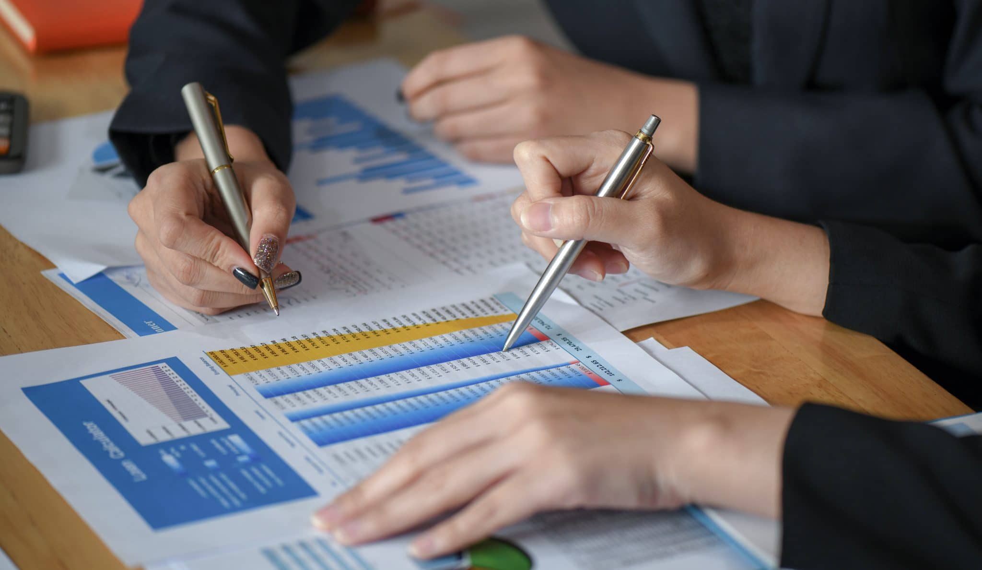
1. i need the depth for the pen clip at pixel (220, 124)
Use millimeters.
~701 millimeters
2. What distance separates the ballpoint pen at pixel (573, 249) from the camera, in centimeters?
~65.0 centimeters
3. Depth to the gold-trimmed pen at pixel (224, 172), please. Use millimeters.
~678 millimeters
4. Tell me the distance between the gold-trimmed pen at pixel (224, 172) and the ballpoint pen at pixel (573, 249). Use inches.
~6.9 inches
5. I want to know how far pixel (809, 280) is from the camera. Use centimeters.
~69.1 centimeters
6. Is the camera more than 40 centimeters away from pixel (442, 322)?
yes
